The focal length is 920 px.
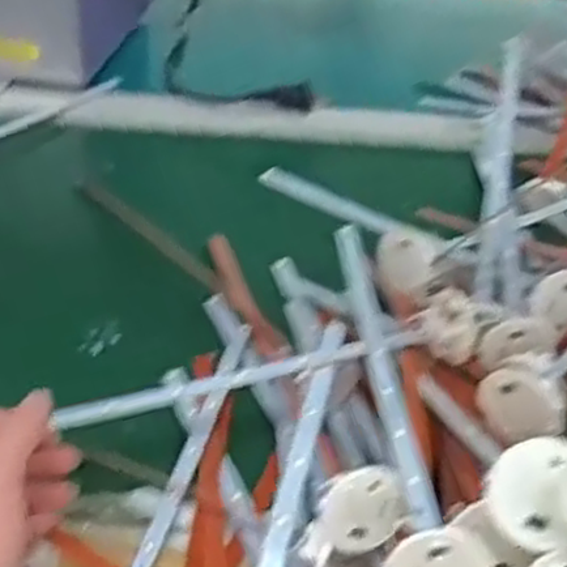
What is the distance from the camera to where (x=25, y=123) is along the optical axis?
74.7 cm

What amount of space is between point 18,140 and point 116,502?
389 mm

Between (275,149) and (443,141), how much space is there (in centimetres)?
13.9

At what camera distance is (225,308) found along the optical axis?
1.878 ft

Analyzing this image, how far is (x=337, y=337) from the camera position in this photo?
1.636ft

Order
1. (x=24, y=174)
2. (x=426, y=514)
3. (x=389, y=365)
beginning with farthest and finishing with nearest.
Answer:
(x=24, y=174), (x=389, y=365), (x=426, y=514)

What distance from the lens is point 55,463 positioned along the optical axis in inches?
16.21

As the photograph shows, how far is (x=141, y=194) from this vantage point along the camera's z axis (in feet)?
2.35

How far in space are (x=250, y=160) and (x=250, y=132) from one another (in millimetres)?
47

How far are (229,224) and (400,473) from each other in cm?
34.1

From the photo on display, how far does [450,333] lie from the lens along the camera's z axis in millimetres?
487

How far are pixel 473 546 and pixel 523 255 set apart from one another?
0.867ft

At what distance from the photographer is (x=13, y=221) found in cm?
71.1

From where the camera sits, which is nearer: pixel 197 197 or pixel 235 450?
pixel 235 450

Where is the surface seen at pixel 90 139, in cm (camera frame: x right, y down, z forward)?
(-16.0, -12.0, 75.5)

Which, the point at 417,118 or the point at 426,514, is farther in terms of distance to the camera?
the point at 417,118

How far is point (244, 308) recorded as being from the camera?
556 mm

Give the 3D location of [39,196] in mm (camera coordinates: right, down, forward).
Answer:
(-194, -69, 722)

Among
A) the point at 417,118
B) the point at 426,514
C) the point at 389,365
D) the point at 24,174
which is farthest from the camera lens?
the point at 417,118

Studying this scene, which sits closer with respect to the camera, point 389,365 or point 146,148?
point 389,365

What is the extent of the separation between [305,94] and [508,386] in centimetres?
42.2

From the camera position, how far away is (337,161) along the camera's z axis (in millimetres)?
760

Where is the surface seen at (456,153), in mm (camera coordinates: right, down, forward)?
(140, -105, 751)
